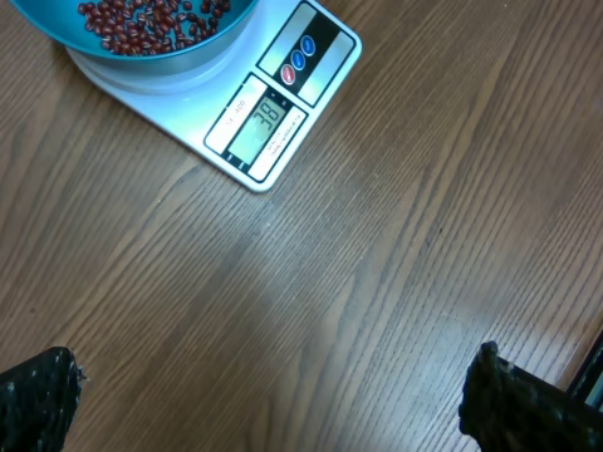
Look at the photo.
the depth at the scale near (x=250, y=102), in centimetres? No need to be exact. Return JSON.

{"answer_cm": 31}

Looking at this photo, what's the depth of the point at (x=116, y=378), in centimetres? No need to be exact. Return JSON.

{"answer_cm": 30}

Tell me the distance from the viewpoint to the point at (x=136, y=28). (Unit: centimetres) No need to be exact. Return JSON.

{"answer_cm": 28}

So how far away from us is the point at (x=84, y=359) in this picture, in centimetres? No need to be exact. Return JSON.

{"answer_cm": 30}

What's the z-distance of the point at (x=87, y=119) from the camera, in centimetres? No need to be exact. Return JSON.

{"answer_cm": 31}

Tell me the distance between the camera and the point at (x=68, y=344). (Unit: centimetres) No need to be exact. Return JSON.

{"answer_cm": 30}

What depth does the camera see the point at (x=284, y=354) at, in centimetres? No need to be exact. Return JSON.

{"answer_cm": 32}

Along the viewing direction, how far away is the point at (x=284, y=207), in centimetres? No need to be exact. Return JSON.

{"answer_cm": 33}

